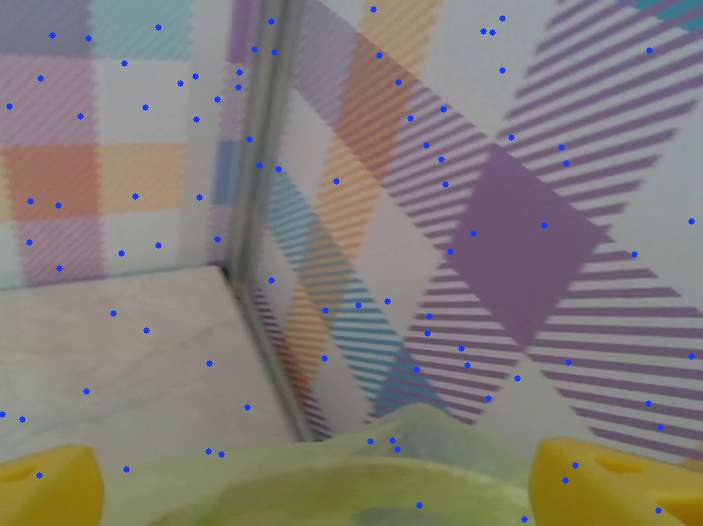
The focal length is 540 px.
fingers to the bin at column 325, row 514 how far Measured at the fingertips, my distance to the bin at column 325, row 514 is 0.113 metres.
